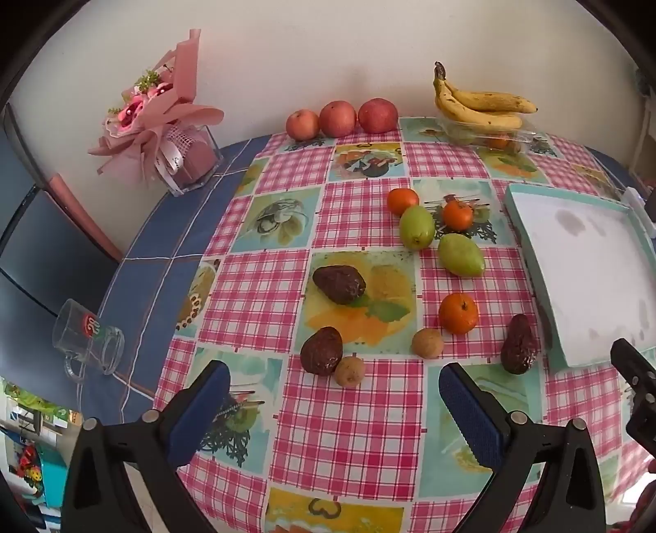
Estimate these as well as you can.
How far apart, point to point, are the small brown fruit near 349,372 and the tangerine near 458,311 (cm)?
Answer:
Looks like 10.2 centimetres.
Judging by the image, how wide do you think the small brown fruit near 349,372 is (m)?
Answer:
Something like 0.023 metres.
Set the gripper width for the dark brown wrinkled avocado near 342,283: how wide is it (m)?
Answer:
Something like 0.037 metres.
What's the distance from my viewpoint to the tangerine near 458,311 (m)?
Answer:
Depth: 0.188 metres.
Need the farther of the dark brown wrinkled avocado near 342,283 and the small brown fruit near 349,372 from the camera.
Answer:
The dark brown wrinkled avocado lies farther out.
